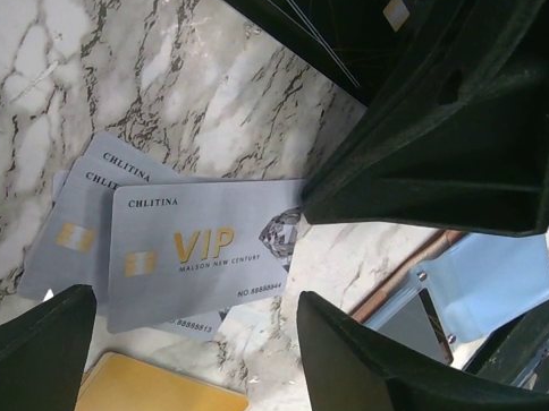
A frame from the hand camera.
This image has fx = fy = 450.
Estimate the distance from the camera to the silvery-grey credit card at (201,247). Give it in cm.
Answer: 17.2 cm
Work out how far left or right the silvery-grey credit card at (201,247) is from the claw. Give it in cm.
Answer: 0.3 cm to the right
